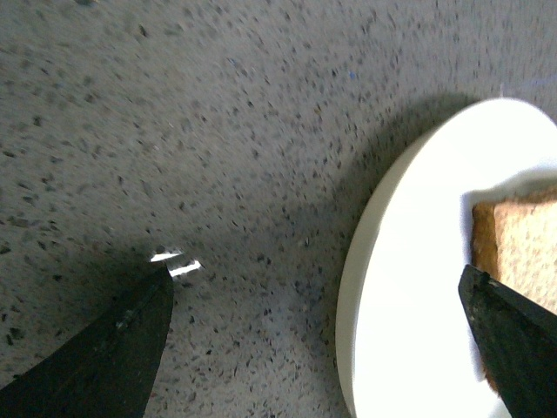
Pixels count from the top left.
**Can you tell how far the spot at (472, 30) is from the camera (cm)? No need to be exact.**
That's 17 cm.

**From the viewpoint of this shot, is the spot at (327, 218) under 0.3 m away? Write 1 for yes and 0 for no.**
1

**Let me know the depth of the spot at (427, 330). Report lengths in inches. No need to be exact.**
Depth: 6 in.

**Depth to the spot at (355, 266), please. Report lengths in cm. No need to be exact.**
The camera is 12 cm from the spot at (355, 266).

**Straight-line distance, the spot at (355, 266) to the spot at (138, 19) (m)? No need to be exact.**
About 0.10 m, straight-line.

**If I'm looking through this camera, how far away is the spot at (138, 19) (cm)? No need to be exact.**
The depth is 9 cm.

